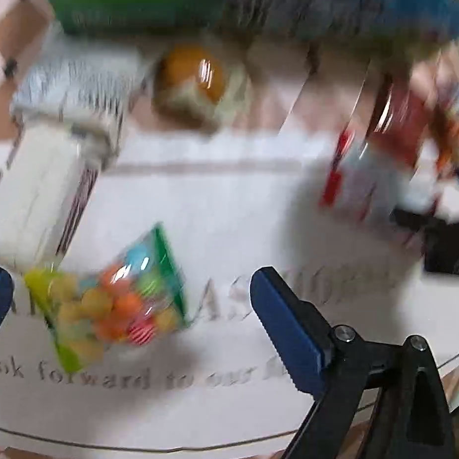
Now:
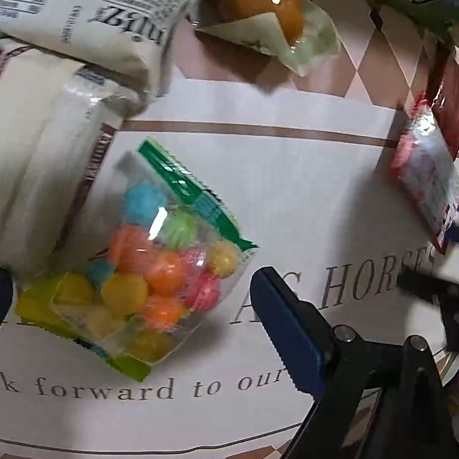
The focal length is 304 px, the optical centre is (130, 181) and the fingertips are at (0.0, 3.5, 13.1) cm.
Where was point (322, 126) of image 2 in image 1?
[255, 159]
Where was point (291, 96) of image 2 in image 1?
[228, 137]
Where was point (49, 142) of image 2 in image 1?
[50, 181]
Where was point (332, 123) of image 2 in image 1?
[266, 156]
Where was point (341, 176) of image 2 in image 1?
[277, 199]
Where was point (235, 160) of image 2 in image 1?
[182, 192]
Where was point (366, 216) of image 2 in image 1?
[306, 230]
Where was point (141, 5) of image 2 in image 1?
[103, 89]
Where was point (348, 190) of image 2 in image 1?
[285, 210]
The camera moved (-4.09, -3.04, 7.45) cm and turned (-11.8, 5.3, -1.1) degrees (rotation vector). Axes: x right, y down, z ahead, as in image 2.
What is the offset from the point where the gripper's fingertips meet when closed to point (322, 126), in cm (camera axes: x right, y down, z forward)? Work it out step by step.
Same point in image 1: (255, 159)
Lens distortion: too large to triangulate
Depth ≈ 16.9 cm
Right of the camera ≈ 12.6 cm
Down from the camera ≈ -3.7 cm
Offset = (right, down, depth) - fingertips = (12.6, -3.7, 16.9) - (0.0, 3.5, 13.1) = (12.6, -7.2, 3.8) cm
Between the fingers? no
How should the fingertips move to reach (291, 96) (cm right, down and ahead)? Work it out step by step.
Same point in image 1: (228, 137)
Lens distortion: too large to triangulate
Depth ≈ 16.6 cm
Right of the camera ≈ 10.1 cm
Down from the camera ≈ -5.4 cm
Offset = (right, down, depth) - fingertips = (10.1, -5.4, 16.6) - (0.0, 3.5, 13.1) = (10.1, -8.9, 3.5) cm
Between the fingers? no
